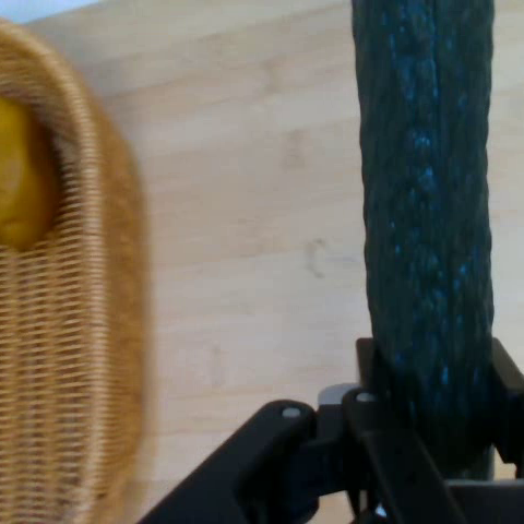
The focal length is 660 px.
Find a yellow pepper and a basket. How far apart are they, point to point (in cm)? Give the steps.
Yellow pepper: pixel (3, 169), depth ~ 36.7 cm
Basket: pixel (58, 360), depth ~ 39.2 cm
Difference in the image plane ~ 11.1 cm
Depth difference = 39.2 - 36.7 = 2.5 cm
Distance = sqrt(difference in the image plane**2 + depth difference**2) = sqrt(11.1**2 + 2.5**2) = 11.4 cm
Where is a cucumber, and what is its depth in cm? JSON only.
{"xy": [426, 217], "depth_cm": 14.5}
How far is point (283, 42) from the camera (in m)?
0.402
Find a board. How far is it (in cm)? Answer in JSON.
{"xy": [252, 250], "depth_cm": 38.4}
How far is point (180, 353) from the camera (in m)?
0.388
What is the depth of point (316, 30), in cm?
39.6
